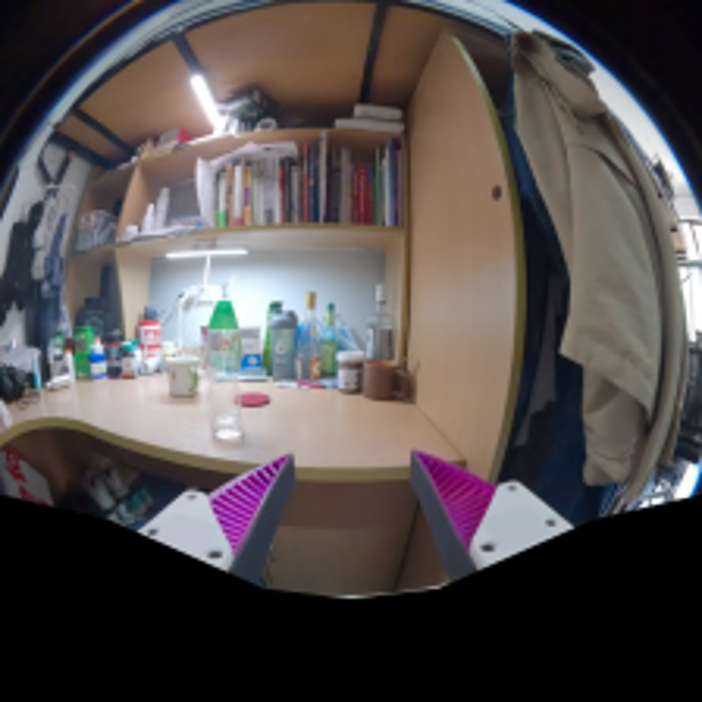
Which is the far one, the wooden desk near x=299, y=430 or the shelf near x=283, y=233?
the shelf
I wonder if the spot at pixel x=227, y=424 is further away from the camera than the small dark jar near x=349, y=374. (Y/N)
N
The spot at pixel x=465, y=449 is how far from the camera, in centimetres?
roughly 39.6 centimetres
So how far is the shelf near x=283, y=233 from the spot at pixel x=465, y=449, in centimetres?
roughly 70.4 centimetres
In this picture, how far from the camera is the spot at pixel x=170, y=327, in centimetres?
roughly 104.3 centimetres
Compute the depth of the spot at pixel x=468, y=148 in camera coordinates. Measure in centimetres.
roughly 34.2 centimetres
